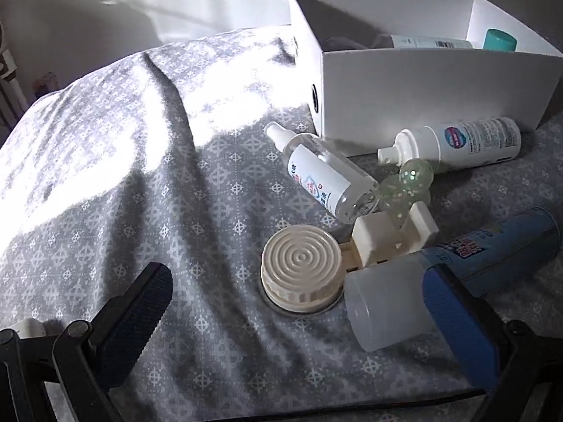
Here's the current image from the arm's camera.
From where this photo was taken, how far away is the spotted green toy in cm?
22
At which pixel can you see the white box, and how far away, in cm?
(436, 88), 23cm
